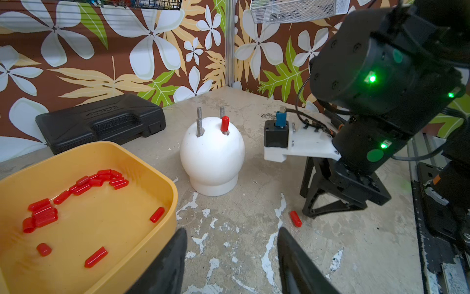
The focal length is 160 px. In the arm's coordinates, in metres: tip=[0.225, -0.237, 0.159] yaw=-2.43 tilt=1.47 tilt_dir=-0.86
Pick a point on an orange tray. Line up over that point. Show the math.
Orange tray: at (103, 217)
Spot straight below the gripper: below the image
Gap right in the image ≈ -0.201 m
Gap up in the image ≈ 0.107 m
Image right, in the arm's axes = (cos(yaw), sin(yaw)) = (cos(-2.43), sin(-2.43)) = (-0.757, -0.653)
Image up, in the arm's axes = (-sin(yaw), cos(yaw)) = (0.653, -0.757)
Move = gap right × image right + gap up × image up = -0.201 × (-0.757, -0.653) + 0.107 × (0.653, -0.757) = (0.222, 0.050) m
Goal = tip + move = (0.225, -0.237) + (0.222, 0.050) = (0.447, -0.187) m
Length of the move = √(0.222² + 0.050²) = 0.228 m
Lined up already (within 0.02 m)? 0.228 ≥ 0.02, so no
